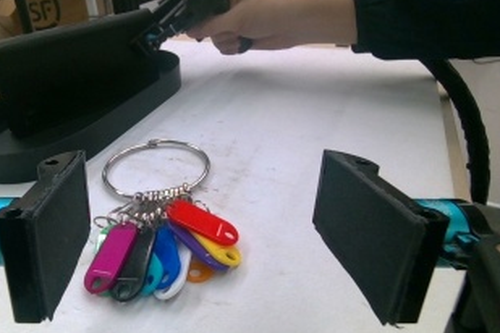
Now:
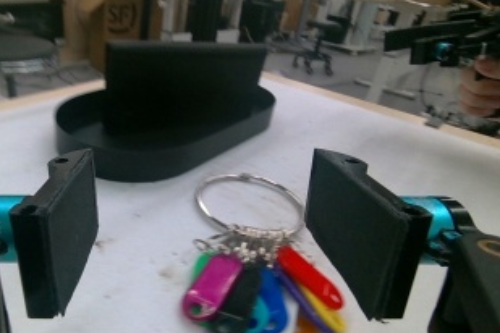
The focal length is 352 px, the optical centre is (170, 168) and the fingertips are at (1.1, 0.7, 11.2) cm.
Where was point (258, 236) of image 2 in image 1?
[160, 198]
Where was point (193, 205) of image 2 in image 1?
[102, 184]
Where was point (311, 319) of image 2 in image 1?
[204, 261]
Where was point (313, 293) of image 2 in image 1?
[206, 237]
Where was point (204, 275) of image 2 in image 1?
[102, 249]
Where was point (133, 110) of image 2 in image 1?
[35, 109]
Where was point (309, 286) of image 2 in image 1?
[203, 231]
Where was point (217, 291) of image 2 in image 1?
[115, 261]
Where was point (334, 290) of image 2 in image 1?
[228, 228]
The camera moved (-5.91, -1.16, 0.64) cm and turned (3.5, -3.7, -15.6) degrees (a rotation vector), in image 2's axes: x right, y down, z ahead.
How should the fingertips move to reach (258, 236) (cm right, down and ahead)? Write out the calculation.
In image 1: (160, 198)
Lens distortion: small
With the camera's turn undone = (160, 198) rotated by (-3.5, 3.7, 15.6) degrees = (172, 219)
Shift in x = 172 − 258 = -86 px
Pixels from centre = 172 − 170 = 2 px
Depth = (focal length × move right − pixels from centre × move ahead) / shift = (352 × (-5.91) − 2 × 0.64) / (-86) = (-2080.32 − 1.28) / (-86) = -2081.6 / (-86) = 24.2 cm
Right of the camera = (x − centre x) × depth / focal length = (258 − 170) × 24.2 / 352 = 6.0 cm
Down from the camera = (y − centre y) × depth / focal length = (236 − 168) × 24.2 / 352 = 4.7 cm
From the fingertips = (right, down, depth) − fingertips = (6.0, 4.7, 24.2) − (1.1, 0.7, 11.2) = (4.9, 4.0, 13.0) cm
Between the fingers? no
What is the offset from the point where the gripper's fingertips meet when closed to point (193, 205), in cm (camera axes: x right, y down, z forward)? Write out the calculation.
In image 1: (102, 184)
Lens distortion: small
With the camera's turn undone = (102, 184) rotated by (-3.5, 3.7, 15.6) degrees = (120, 189)
Shift in x = 120 − 193 = -73 px
Pixels from centre = 120 − 170 = -50 px
Depth = (focal length × move right − pixels from centre × move ahead) / shift = (352 × (-5.91) − (-50) × 0.64) / (-73) = (-2080.32 − (-32)) / (-73) = -2048.32 / (-73) = 28.1 cm
Right of the camera = (x − centre x) × depth / focal length = (193 − 170) × 28.1 / 352 = 1.8 cm
Down from the camera = (y − centre y) × depth / focal length = (205 − 168) × 28.1 / 352 = 3.0 cm
From the fingertips = (right, down, depth) − fingertips = (1.8, 3.0, 28.1) − (1.1, 0.7, 11.2) = (0.7, 2.3, 16.9) cm
Between the fingers? no
